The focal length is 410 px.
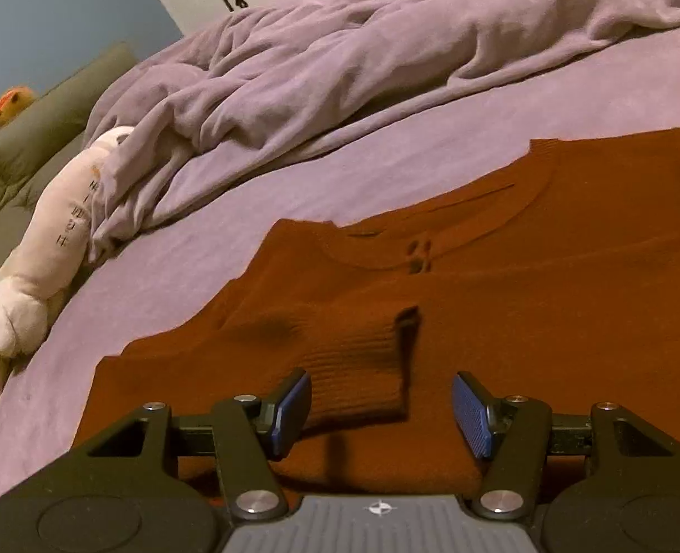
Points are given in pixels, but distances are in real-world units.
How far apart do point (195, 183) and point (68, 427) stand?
1.373 ft

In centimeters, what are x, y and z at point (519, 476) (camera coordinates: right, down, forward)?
(3.0, 3.4, 6.0)

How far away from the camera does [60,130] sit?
126.7 centimetres

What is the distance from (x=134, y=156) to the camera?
661 mm

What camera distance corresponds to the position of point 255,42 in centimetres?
71.9

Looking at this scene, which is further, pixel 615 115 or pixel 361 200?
pixel 361 200

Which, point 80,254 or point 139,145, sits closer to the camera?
point 139,145

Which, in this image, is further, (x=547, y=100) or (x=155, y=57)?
(x=155, y=57)

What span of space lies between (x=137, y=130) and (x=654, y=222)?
0.750m

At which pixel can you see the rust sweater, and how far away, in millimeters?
(597, 296), 163 millimeters

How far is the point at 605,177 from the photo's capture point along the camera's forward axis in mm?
208

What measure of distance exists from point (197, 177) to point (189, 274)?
0.242 m

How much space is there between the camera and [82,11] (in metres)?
1.588

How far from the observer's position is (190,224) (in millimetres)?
597

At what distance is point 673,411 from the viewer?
0.109 m

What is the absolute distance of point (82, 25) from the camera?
5.257 ft

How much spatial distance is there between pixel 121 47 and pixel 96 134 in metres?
1.031

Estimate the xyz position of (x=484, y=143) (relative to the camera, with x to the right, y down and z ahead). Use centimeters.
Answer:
(12.1, -11.4, 32.3)
